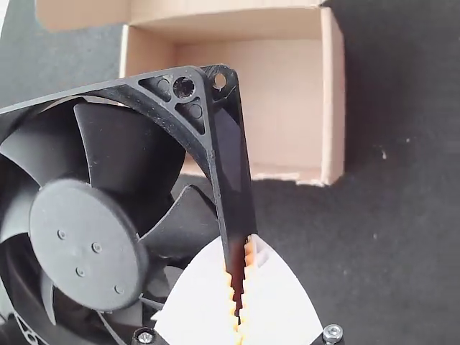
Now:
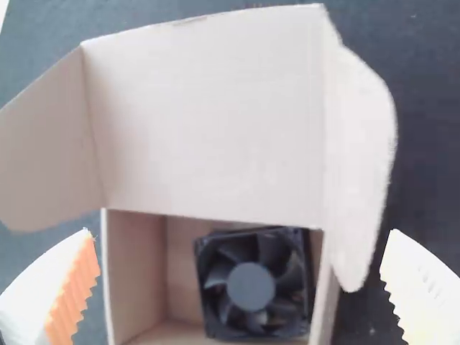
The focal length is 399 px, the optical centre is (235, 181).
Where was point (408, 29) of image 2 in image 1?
out of view
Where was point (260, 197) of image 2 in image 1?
out of view
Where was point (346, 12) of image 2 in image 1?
out of view
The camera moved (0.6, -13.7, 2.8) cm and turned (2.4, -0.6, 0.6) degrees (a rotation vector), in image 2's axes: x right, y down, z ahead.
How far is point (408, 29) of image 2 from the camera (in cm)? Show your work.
Match in image 1: out of view, so can't triangulate
Depth ≈ 27.6 cm
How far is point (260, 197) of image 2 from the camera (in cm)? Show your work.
Match in image 1: out of view, so can't triangulate
Depth ≈ 23.0 cm
